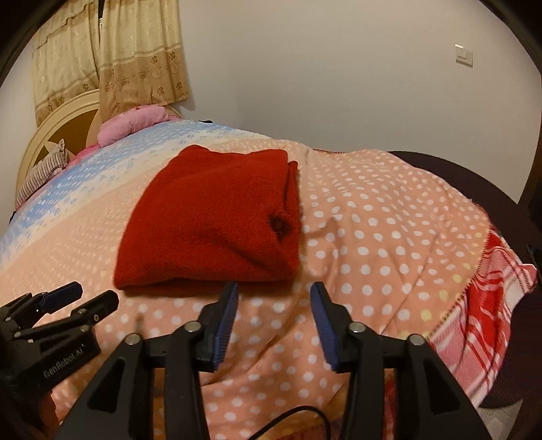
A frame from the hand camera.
Prompt: How far away from the viewer does the point at <143, 203> sit?
[A] 35.6 cm
[B] 23.8 cm
Response: B

Prompt: Please tell me the depth of the point at <407, 200> as seen from the camera.
[A] 12.6 cm
[B] 48.6 cm
[C] 24.7 cm
Response: C

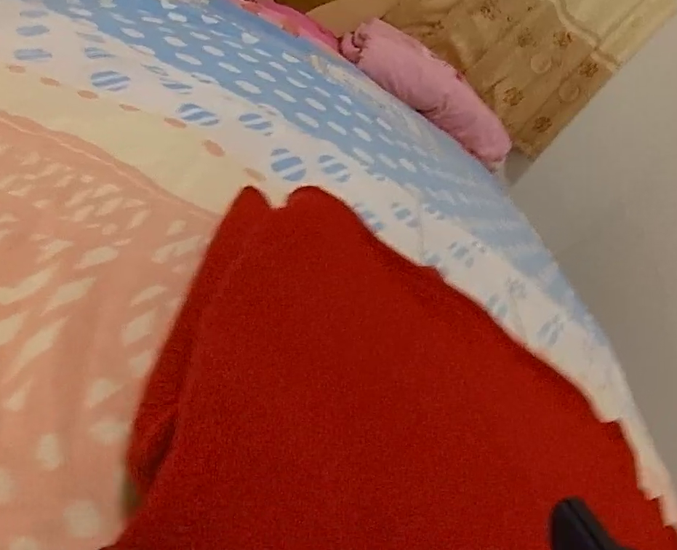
Prompt: How far away from the viewer does the point at <293, 238> sit?
[A] 14.6 cm
[B] 10.3 cm
[C] 20.8 cm
Response: C

Prompt: Please tell me the depth of the point at <130, 423> as seen from the camera.
[A] 47.0 cm
[B] 23.3 cm
[C] 11.6 cm
Response: C

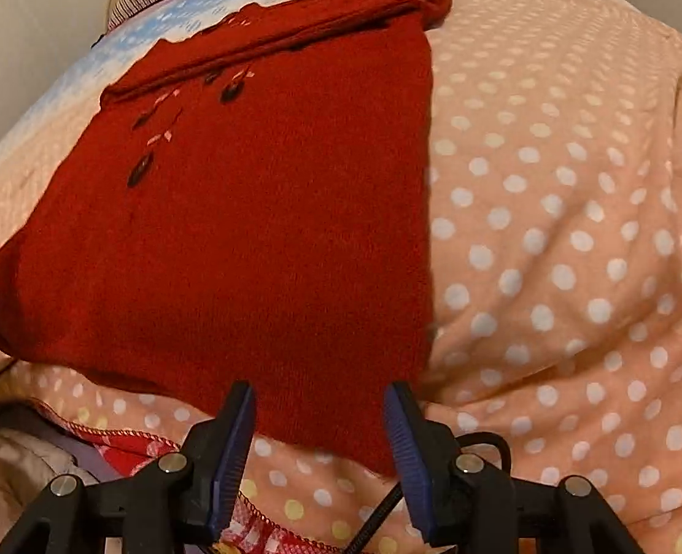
Prompt: How far away from the viewer does the point at <474, 343> sit?
[A] 30.6 cm
[B] 20.8 cm
[C] 14.1 cm
Response: C

Prompt: Please tell me the depth of the point at <348, 377> as seen from the camera.
[A] 8.4 cm
[B] 4.7 cm
[C] 15.0 cm
[D] 2.6 cm
Response: C

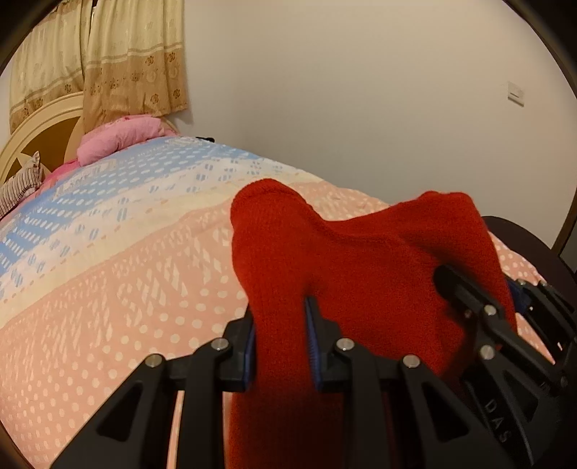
Prompt: How far away from the viewer does the point at <392, 304> sit?
[A] 37.3 cm
[B] 11.6 cm
[C] 6.4 cm
[D] 20.8 cm
Response: B

Prompt: Please tell me the depth of the point at <166, 109> as seen from the camera.
[A] 124.6 cm
[B] 65.6 cm
[C] 34.6 cm
[D] 236.5 cm
Response: A

